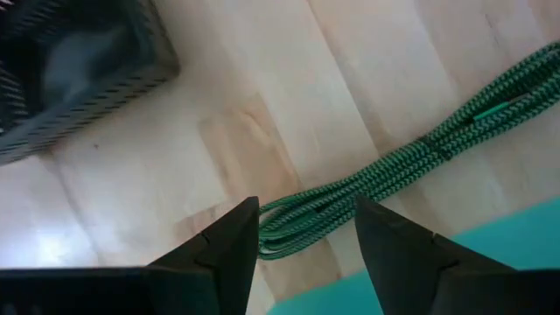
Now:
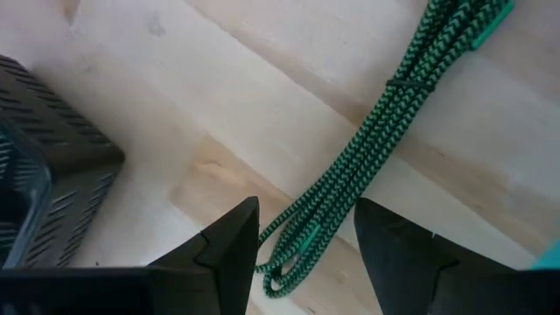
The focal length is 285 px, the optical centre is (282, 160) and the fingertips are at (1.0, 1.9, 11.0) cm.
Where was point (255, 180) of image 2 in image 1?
[279, 149]
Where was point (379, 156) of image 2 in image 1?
[387, 190]
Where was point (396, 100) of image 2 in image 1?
[422, 155]
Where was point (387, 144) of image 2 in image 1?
[397, 185]
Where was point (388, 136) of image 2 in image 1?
[401, 179]
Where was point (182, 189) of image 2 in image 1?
[213, 124]
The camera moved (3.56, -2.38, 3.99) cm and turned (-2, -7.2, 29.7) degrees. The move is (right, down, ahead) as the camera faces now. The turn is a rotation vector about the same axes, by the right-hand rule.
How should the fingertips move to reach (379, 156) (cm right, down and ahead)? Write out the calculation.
Same point in image 1: (387, 190)
Lens distortion: small
With the camera's turn undone = (387, 190) rotated by (2, 7.2, -29.7) degrees = (427, 113)
Shift in x = 427 - 379 = 48 px
Pixels from centre = 427 - 282 = 145 px
Depth = (focal length · move right - pixels from centre · move ahead) / shift = (285 · 3.56 - 145 · 3.99) / 48 = (1014.6 - 578.55) / 48 = 436.05 / 48 = 9.1 cm
Right of the camera = (x - centre x) · depth / focal length = (379 - 282) · 9.1 / 285 = 3.1 cm
Down from the camera = (y - centre y) · depth / focal length = (156 - 160) · 9.1 / 285 = -0.1 cm
From the fingertips = (right, down, depth) - fingertips = (3.1, -0.1, 9.1) - (1.0, 1.9, 11.0) = (2.1, -2.0, -1.9) cm
Between the fingers? no
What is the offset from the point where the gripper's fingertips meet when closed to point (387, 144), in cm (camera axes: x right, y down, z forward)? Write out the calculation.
Same point in image 1: (397, 185)
Lens distortion: small
With the camera's turn undone = (397, 185) rotated by (2, 7.2, -29.7) degrees = (434, 103)
Shift in x = 434 - 387 = 47 px
Pixels from centre = 434 - 282 = 152 px
Depth = (focal length · move right - pixels from centre · move ahead) / shift = (285 · 3.56 - 152 · 3.99) / 47 = (1014.6 - 606.48) / 47 = 408.12 / 47 = 8.7 cm
Right of the camera = (x - centre x) · depth / focal length = (387 - 282) · 8.7 / 285 = 3.2 cm
Down from the camera = (y - centre y) · depth / focal length = (144 - 160) · 8.7 / 285 = -0.5 cm
From the fingertips = (right, down, depth) - fingertips = (3.2, -0.5, 8.7) - (1.0, 1.9, 11.0) = (2.2, -2.4, -2.3) cm
Between the fingers? no
